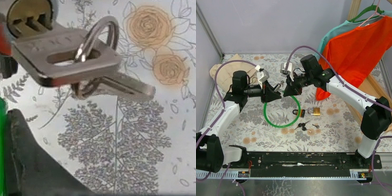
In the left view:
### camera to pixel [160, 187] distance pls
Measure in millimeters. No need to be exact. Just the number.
360

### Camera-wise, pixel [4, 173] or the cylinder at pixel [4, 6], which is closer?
cylinder at pixel [4, 6]

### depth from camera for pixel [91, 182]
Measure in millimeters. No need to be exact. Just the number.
355

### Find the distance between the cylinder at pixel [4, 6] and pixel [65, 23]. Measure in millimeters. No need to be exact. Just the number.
290

